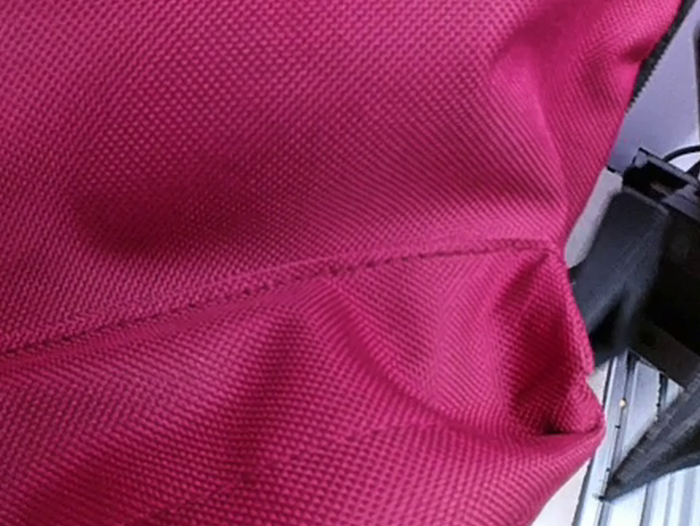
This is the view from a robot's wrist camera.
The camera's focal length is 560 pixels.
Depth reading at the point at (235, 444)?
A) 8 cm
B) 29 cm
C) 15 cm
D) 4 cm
A
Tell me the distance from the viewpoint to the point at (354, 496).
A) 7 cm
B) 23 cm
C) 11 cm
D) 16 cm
A
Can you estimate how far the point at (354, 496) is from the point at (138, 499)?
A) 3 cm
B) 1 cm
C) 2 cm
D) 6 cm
A
